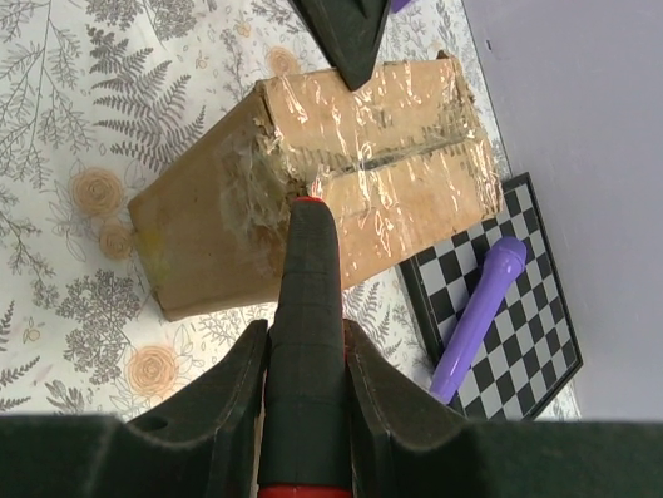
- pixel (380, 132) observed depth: 10.8 inches
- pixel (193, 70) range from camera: 17.6 inches
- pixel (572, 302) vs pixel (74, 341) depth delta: 16.9 inches
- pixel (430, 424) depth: 2.9 inches
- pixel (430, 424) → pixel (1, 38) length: 16.5 inches
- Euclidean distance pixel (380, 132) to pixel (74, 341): 10.4 inches
